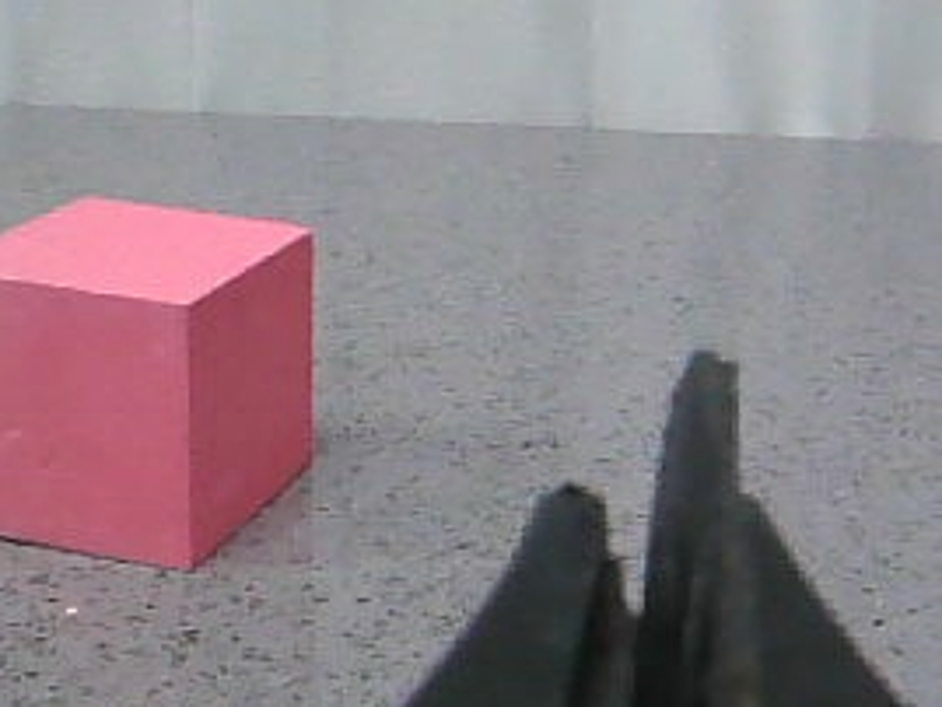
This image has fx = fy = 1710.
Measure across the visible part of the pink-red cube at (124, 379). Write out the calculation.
Real size ≈ 8.5 cm
Opposite edges: (124, 204), (124, 558)
Size in the image = 558 - 204 = 354 px
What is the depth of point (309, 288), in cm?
40.8
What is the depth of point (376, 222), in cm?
63.5
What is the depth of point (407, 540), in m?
0.387
